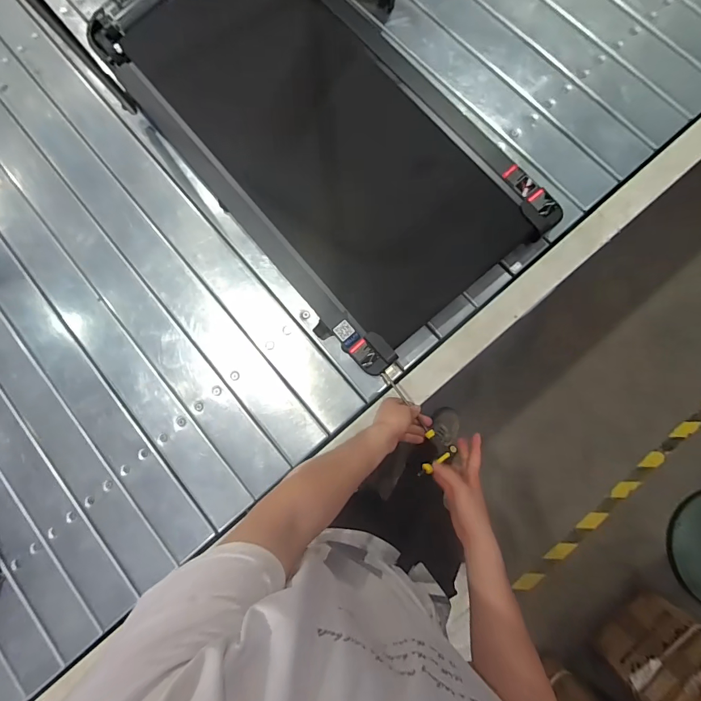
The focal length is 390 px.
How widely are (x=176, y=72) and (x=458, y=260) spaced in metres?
0.78

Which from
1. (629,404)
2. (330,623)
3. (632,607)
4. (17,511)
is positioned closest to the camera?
(330,623)

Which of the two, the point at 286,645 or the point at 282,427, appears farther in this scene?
the point at 282,427

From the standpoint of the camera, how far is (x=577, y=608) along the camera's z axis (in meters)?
1.37

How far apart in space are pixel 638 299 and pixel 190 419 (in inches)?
62.85

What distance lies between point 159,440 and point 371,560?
54.1 cm

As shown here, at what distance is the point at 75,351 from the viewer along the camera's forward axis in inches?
34.97

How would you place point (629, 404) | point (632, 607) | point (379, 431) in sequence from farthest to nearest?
point (629, 404)
point (632, 607)
point (379, 431)

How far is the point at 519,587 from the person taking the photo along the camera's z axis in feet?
4.66

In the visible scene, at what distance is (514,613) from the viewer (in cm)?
50.5

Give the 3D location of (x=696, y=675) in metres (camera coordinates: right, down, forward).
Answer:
(0.903, 0.847, 1.005)

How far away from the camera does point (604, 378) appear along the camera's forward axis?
1501 mm

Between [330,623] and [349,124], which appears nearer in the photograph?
[330,623]

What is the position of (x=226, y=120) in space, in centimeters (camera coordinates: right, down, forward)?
(-28.9, -53.5, 89.7)

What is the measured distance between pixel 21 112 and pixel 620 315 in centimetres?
199.4

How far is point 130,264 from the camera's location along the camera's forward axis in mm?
904

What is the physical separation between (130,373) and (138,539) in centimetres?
35.2

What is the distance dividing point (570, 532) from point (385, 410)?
1281 mm

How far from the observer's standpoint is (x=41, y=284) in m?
0.93

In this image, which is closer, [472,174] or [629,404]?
[472,174]

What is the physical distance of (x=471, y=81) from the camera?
84.5 centimetres

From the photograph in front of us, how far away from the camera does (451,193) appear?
808 millimetres

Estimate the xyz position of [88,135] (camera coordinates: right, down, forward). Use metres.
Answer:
(-0.652, -0.535, 0.960)
